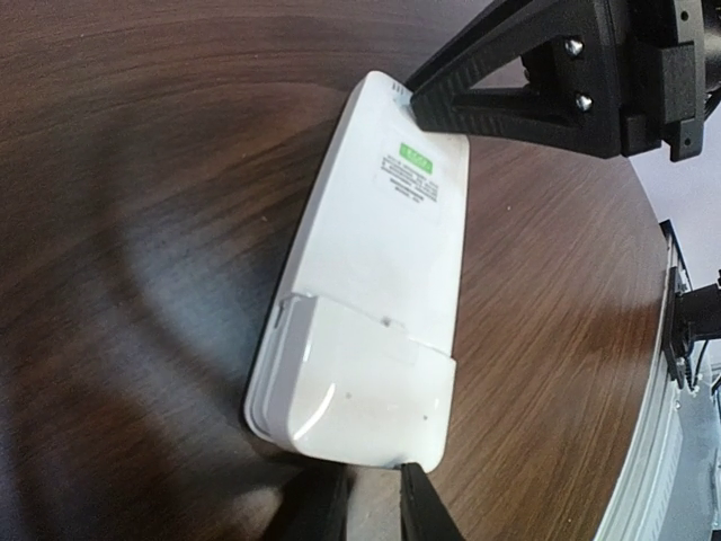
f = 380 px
depth at point (95, 213) ... 8.2cm
point (335, 125) depth estimate ... 13.7cm
closer: point (172, 169) or point (466, 395) ... point (172, 169)
d(point (662, 70), point (172, 169)) ... 15.3cm
closer: point (524, 284) or point (662, 70) ... point (662, 70)
camera range to point (180, 349) ... 8.7cm
